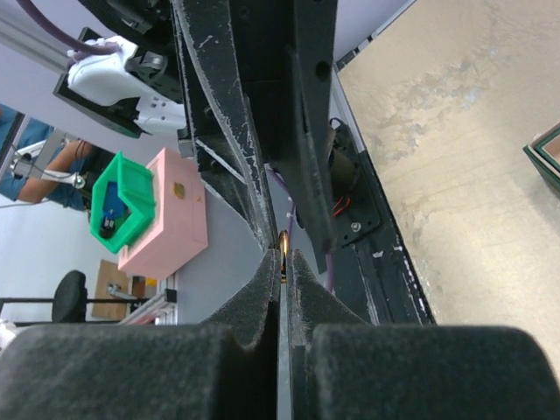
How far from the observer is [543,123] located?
0.389 m

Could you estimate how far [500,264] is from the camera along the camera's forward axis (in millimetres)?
373

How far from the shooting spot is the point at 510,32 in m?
0.455

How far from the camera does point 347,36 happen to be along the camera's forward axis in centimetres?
69.0

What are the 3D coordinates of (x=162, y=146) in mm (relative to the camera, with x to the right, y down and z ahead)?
(-276, -149, 901)

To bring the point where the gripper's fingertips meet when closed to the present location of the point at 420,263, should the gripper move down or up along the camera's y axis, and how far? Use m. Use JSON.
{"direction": "down", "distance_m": 0.045}

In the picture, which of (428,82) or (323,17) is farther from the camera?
(428,82)

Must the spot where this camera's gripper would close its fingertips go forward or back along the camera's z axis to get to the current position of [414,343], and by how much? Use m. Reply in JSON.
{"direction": "back", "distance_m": 0.117}

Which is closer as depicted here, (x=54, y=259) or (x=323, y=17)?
(x=323, y=17)

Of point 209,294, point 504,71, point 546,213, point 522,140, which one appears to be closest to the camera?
point 546,213

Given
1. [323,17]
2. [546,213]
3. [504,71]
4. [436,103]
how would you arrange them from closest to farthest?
[323,17]
[546,213]
[504,71]
[436,103]

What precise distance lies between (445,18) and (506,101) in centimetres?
18.7

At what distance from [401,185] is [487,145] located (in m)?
0.113

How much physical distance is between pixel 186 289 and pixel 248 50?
0.674 meters

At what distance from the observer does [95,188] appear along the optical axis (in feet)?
2.580

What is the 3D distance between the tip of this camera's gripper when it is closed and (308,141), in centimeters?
5.2

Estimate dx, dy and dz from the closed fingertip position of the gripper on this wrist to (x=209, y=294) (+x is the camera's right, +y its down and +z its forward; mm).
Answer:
(-134, 142, 567)

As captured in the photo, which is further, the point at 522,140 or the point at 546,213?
the point at 522,140

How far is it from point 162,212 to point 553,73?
644mm

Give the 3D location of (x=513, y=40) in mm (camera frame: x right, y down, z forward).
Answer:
(280, -203, 448)

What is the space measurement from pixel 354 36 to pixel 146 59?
493 millimetres

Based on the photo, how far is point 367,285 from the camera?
476 millimetres

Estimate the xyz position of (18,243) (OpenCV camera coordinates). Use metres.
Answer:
(-1.795, 0.232, 2.622)

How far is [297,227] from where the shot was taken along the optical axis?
0.598 meters

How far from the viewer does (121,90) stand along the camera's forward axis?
0.447 meters

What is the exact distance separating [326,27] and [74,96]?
404 millimetres

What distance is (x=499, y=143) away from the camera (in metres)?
0.418
